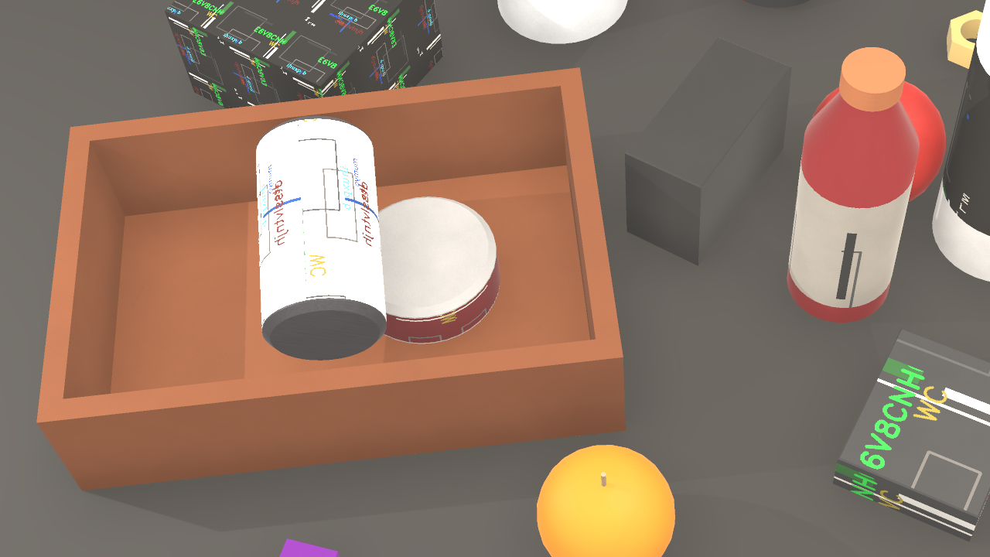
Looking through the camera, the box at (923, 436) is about 0.775 metres away.
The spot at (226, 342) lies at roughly 0.877 metres from the camera.
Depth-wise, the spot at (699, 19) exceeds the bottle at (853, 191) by 0.239 metres.
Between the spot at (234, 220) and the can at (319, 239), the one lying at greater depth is the spot at (234, 220).
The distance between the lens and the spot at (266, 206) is 0.819 metres.
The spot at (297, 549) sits 0.769 metres from the camera.
